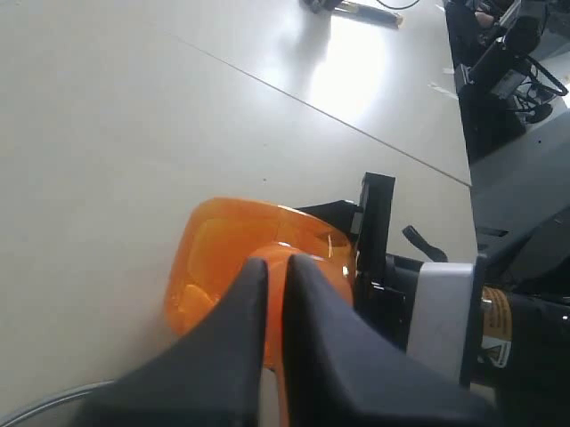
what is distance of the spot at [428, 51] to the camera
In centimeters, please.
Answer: The spot at [428, 51] is at a depth of 101.0 cm.
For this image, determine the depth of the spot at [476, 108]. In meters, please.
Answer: From where the picture was taken, the spot at [476, 108] is about 1.194 m away.
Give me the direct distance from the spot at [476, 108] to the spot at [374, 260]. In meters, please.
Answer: Taking depth into account, the spot at [476, 108] and the spot at [374, 260] are 1.077 m apart.
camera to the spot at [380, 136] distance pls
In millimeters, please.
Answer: Looking through the camera, the spot at [380, 136] is about 687 mm away.
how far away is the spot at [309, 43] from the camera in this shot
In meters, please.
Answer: From the lens, the spot at [309, 43] is about 0.818 m away.
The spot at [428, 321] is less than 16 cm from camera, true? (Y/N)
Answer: N
